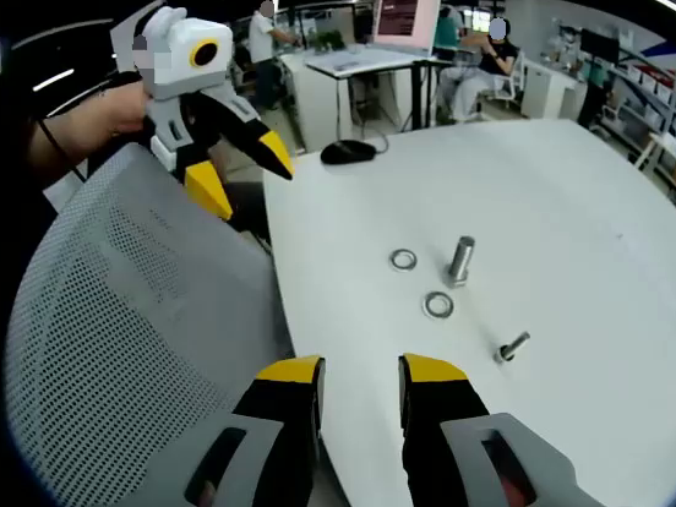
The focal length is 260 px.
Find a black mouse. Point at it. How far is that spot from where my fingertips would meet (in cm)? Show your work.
Where the fingertips would meet: pixel (373, 347), depth ≈ 12.8 cm
Black mouse: pixel (343, 151), depth ≈ 48.7 cm
Forward = object depth - fingertip depth = 48.7 - 12.8 = 35.9 cm
Right of the fingertips ≈ -2.8 cm
Down from the fingertips ≈ -23.2 cm
Total distance = √(forward² + right² + down²) = √(35.9² + (-2.8)² + (-23.2)²) = 42.8 cm
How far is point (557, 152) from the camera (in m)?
0.52
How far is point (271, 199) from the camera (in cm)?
44.6
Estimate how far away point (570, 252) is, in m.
0.30
